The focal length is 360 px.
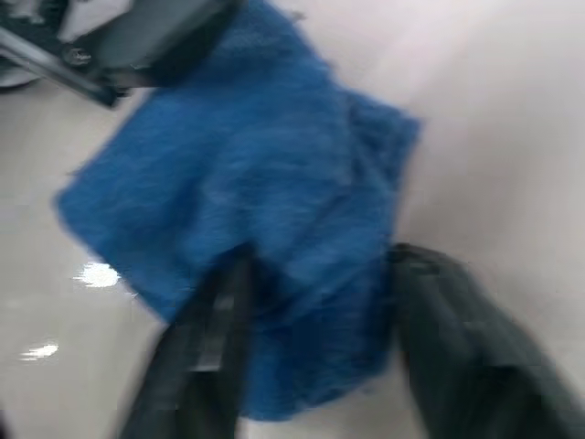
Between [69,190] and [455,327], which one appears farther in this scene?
[69,190]

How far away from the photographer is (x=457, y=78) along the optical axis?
0.387 ft

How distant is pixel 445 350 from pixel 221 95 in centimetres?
7.8

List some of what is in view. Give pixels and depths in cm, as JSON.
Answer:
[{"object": "sock", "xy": [266, 183], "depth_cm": 8.8}]

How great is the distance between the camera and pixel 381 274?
0.089 meters

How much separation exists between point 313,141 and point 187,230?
40 mm

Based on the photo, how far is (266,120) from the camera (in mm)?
90

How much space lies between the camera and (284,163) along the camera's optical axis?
0.087m

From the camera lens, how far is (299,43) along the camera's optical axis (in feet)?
0.308

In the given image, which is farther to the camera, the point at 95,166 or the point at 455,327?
the point at 95,166

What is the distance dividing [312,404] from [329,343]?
1.5 centimetres

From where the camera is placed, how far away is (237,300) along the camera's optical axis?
7.4cm

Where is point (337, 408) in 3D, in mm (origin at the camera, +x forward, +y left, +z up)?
(92, -13, -48)

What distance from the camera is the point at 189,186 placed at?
0.309 feet

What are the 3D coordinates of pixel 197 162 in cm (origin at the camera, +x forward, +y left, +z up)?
(9.4, 2.3, 1.5)

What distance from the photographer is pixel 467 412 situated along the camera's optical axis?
0.203 feet

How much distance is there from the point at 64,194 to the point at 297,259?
0.067m
